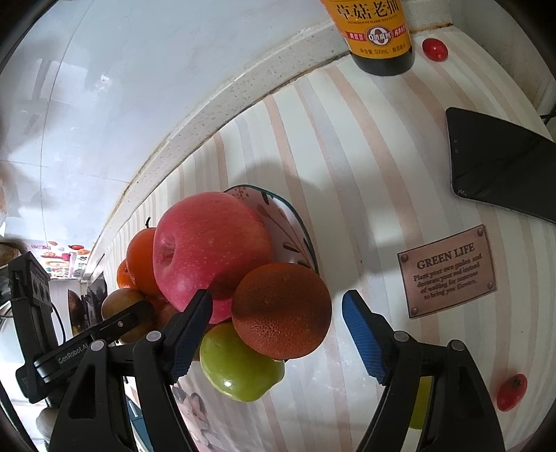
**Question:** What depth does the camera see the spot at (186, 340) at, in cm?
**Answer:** 7.6

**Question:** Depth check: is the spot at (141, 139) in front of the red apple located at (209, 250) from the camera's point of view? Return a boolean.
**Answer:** False

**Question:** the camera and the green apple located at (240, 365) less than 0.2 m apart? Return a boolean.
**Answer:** True

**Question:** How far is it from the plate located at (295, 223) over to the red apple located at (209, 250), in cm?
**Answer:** 6.0

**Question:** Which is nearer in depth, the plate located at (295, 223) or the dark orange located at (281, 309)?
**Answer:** dark orange

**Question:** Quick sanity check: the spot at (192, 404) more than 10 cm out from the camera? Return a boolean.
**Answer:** True

